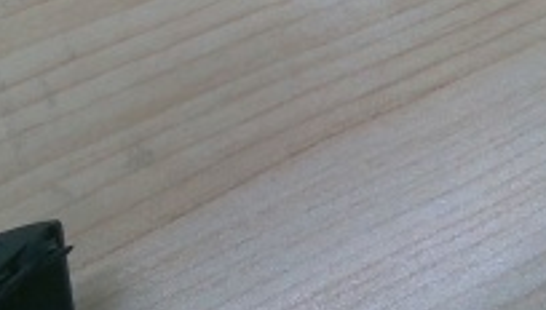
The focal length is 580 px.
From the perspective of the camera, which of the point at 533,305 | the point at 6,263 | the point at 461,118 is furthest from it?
the point at 461,118

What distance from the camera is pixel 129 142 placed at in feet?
0.38

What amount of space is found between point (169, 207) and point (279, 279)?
0.03 m

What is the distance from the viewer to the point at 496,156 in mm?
111

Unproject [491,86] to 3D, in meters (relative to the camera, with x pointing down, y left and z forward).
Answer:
(-0.014, -0.045, 0.120)

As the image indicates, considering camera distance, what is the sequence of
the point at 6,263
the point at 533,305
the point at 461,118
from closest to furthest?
the point at 6,263, the point at 533,305, the point at 461,118

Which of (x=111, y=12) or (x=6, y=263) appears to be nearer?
(x=6, y=263)

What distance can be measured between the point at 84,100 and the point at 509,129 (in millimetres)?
87

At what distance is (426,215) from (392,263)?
12mm

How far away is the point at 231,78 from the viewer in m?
0.12

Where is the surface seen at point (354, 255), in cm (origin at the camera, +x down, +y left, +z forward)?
(1.8, -1.5, 10.2)

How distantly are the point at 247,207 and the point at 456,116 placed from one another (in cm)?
4.6

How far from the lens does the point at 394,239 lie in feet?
0.34

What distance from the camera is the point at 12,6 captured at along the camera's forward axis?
138 mm

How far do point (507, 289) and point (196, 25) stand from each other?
85 millimetres

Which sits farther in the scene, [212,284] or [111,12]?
[111,12]

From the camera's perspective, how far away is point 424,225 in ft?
0.34

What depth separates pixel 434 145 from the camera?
113 mm

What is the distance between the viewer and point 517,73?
0.12 meters

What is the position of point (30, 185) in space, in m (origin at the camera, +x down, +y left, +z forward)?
(0.006, 0.046, 0.113)

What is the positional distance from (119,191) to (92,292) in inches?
0.79

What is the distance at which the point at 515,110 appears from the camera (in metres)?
0.12

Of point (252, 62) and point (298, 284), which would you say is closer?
point (298, 284)
